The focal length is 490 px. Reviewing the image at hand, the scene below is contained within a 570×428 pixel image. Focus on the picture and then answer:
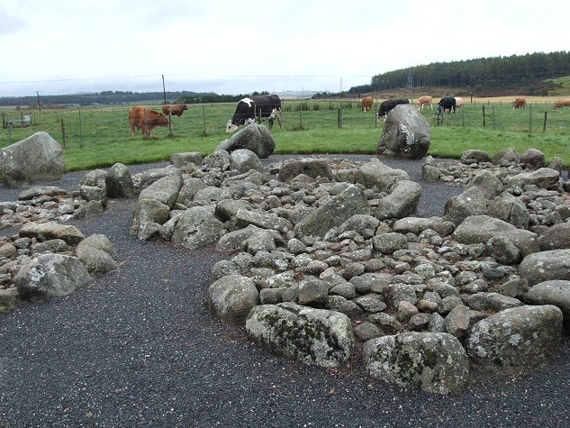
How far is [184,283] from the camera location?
7.84 m

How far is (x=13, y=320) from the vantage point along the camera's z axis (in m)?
6.78

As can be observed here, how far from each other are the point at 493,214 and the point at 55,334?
7.73 meters

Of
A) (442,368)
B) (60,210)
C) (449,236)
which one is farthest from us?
(60,210)

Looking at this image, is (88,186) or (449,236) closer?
(449,236)

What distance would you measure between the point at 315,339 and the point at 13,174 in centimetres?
1355

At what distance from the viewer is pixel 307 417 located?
15.4ft

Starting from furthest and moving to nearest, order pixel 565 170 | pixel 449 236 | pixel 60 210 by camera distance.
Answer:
pixel 565 170, pixel 60 210, pixel 449 236

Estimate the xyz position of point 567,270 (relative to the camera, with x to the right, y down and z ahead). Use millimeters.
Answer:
(3767, 755, 6547)

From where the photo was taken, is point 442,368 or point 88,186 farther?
point 88,186

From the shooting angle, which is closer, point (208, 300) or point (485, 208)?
point (208, 300)

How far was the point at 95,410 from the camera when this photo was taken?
4.91m

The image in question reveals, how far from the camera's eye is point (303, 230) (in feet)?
30.2

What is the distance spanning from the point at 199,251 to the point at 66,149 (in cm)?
1804

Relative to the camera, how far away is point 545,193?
37.3 feet

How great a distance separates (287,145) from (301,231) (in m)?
13.0

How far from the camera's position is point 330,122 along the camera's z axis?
34443mm

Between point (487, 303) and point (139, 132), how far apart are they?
1160 inches

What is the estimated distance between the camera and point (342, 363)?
5.45 meters

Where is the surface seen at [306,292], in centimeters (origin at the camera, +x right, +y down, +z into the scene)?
(28, 101, 635)

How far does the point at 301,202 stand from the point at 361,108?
42.8 metres

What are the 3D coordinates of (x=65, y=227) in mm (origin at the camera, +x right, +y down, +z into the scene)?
(-4267, 262, 9629)

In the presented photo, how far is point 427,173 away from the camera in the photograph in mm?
14333
